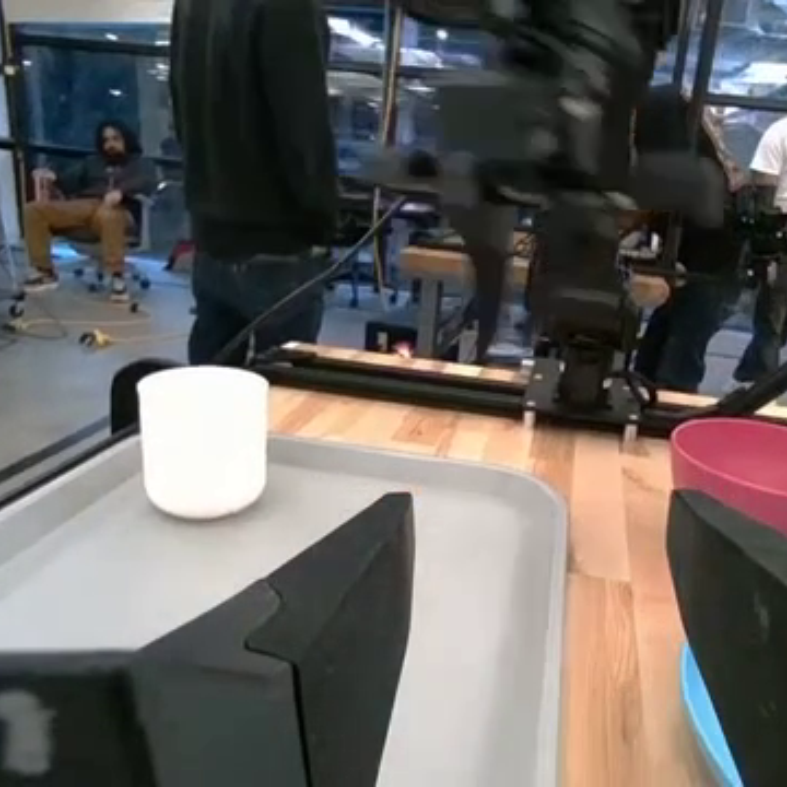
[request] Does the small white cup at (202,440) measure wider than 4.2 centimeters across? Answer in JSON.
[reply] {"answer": true}
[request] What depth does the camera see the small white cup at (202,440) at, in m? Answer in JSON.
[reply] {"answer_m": 0.483}
